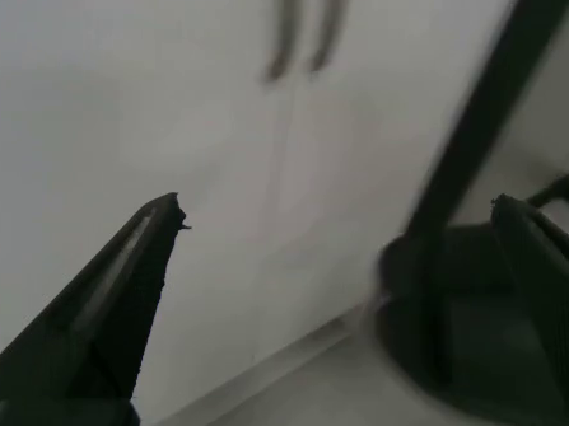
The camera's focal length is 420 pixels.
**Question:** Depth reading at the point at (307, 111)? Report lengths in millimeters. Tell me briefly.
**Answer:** Relative to the camera, the point at (307, 111) sits at a depth of 275 mm.

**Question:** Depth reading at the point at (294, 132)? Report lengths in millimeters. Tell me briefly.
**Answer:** Relative to the camera, the point at (294, 132) sits at a depth of 277 mm.

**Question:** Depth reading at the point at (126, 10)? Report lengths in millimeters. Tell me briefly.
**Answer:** Relative to the camera, the point at (126, 10) sits at a depth of 179 mm.

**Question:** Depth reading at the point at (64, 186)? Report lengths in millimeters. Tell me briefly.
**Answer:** Relative to the camera, the point at (64, 186) sits at a depth of 196 mm.

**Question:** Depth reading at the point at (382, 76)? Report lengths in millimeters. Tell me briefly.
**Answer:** Relative to the camera, the point at (382, 76) sits at a depth of 309 mm.

